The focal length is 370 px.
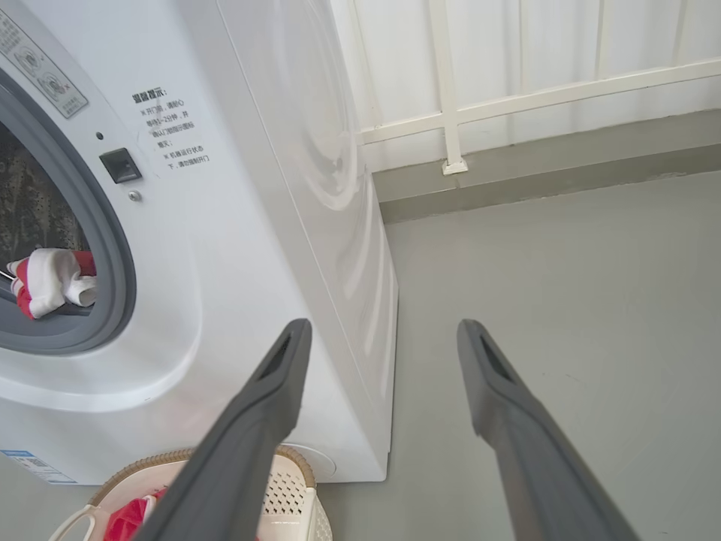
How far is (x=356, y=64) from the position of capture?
3.106 feet

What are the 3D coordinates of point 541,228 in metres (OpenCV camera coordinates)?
(0.426, -0.097, 0.850)

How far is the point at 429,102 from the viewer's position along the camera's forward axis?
989mm

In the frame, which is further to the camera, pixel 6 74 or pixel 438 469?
pixel 438 469

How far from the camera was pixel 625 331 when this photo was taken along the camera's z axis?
56.9cm

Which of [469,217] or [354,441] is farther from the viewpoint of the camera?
[469,217]

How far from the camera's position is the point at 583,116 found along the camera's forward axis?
39.84 inches

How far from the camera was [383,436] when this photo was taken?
48.6cm

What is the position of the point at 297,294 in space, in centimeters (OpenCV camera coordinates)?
(-5.0, 2.0, 29.7)

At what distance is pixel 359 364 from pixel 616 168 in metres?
0.860

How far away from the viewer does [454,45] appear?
0.912 metres

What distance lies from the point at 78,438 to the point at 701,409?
0.815m

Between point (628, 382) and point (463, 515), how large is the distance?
29.8cm

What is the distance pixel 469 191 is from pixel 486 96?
264mm

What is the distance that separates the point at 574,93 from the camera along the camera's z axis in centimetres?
91.2

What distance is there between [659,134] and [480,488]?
3.271 ft

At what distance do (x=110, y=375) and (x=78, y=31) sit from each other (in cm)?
35.9

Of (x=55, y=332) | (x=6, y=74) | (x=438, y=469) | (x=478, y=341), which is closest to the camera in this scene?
(x=478, y=341)

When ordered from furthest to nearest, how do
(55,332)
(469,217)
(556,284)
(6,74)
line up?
(469,217) → (556,284) → (55,332) → (6,74)

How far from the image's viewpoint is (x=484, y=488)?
0.451m

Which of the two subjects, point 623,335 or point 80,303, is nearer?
point 80,303

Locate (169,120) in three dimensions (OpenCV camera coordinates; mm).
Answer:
(-115, -90, 223)

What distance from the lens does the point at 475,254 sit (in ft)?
2.762
